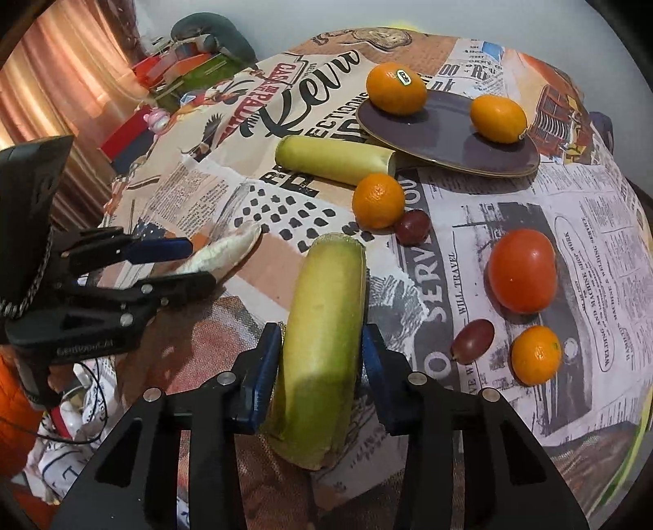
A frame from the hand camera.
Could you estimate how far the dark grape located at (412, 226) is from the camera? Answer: around 14.8 centimeters
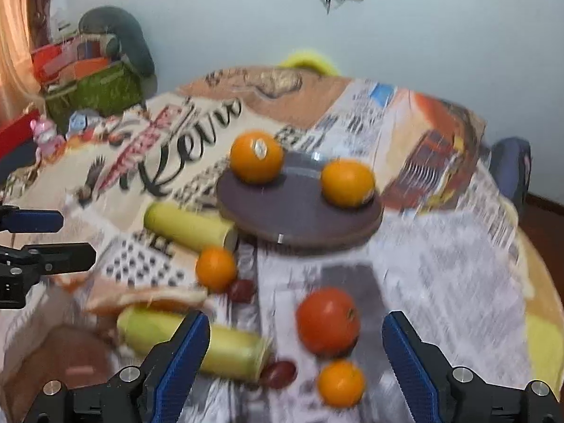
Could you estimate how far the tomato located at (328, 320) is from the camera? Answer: around 19.8 centimeters
